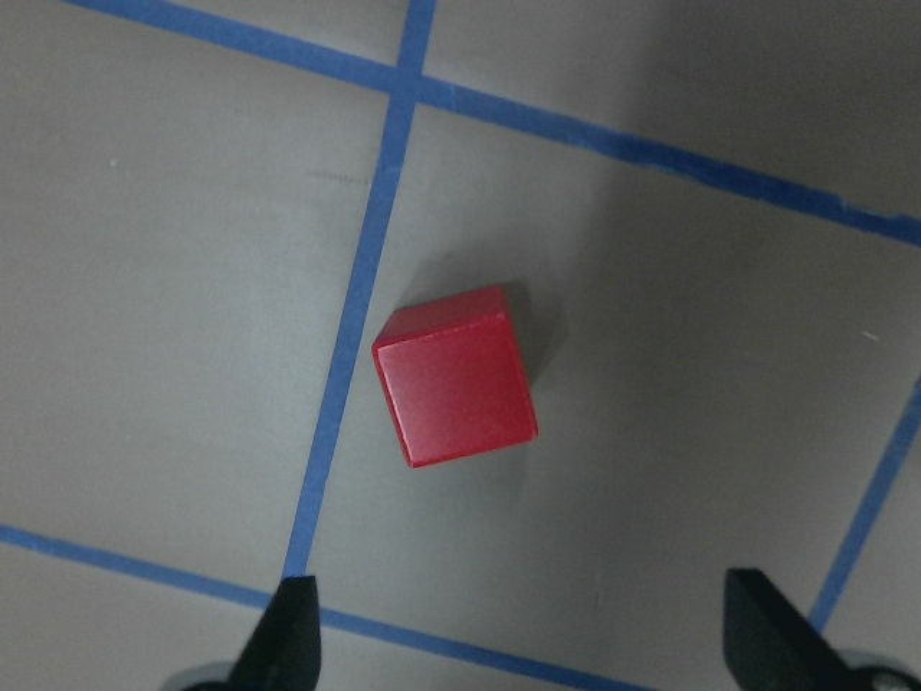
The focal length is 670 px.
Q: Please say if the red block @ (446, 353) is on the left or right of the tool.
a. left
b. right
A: a
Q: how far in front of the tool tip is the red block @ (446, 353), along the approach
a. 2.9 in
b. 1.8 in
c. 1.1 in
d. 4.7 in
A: a
